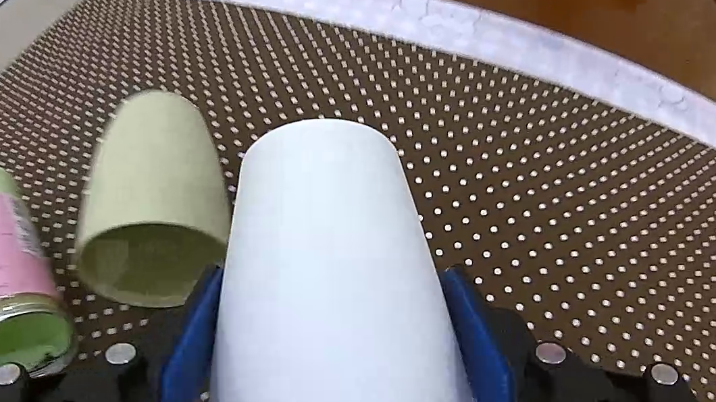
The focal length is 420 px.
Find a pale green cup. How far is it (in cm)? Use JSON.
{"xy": [155, 203], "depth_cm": 16.1}
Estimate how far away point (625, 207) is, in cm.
22.8
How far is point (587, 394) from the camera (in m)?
0.058
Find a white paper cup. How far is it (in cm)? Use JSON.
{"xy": [335, 349], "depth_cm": 7.7}
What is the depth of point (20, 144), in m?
0.295
